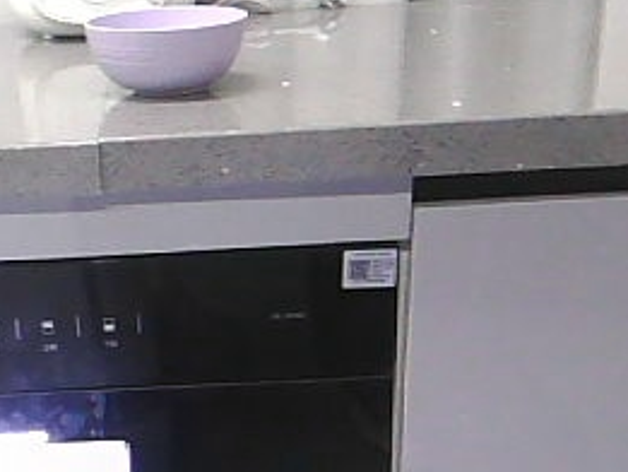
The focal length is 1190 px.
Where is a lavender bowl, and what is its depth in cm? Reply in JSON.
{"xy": [174, 49], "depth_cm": 92.0}
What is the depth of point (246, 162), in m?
0.847
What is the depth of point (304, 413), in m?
0.946
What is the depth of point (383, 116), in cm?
85.7
